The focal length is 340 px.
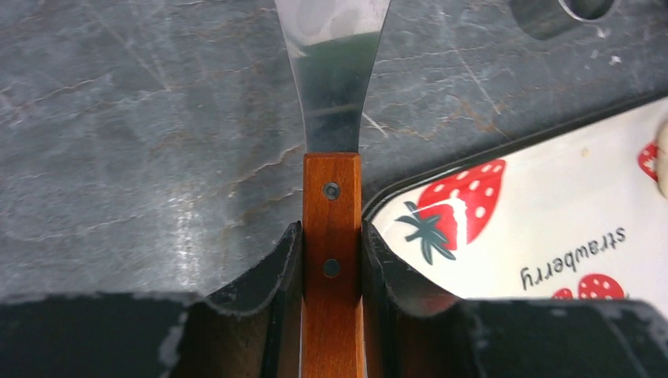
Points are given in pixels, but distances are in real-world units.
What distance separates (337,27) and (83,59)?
0.139 metres

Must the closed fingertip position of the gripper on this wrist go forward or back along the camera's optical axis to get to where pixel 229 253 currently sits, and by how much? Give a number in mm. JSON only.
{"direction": "forward", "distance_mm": 45}

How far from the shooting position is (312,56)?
0.120 m

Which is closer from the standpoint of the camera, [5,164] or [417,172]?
[5,164]

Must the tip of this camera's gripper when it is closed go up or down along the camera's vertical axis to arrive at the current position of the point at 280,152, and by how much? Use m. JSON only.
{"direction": "up", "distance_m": 0.041}

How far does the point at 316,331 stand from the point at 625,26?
13.15 inches

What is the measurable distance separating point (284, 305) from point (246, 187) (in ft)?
0.428

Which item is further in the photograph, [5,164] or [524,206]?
[524,206]

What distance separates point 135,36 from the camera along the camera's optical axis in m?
0.176

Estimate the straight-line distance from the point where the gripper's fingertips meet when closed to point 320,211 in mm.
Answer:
25

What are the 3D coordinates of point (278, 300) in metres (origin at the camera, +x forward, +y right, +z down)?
(0.074, -0.013, 0.024)

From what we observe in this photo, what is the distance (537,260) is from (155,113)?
0.273 m

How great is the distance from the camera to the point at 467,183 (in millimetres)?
230

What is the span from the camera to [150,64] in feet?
0.586

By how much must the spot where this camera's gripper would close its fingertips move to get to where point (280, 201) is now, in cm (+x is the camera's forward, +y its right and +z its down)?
(5.2, -3.3, -1.2)

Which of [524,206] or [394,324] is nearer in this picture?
[394,324]

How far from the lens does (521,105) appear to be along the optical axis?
0.247 metres

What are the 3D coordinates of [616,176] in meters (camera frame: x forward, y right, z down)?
(0.272, 0.222, -0.012)

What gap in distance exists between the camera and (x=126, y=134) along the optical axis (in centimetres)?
17.7

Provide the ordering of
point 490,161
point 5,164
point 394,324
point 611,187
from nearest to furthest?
point 394,324 → point 5,164 → point 490,161 → point 611,187

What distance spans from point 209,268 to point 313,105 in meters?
0.119

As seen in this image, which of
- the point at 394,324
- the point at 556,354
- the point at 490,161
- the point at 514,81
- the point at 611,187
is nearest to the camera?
the point at 556,354

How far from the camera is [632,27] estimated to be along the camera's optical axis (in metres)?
0.274

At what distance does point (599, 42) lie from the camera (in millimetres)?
265

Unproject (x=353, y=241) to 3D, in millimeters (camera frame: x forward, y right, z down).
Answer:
(128, 5, 19)

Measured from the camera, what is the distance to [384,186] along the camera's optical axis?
0.719ft

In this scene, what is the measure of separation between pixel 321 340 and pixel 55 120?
0.167m
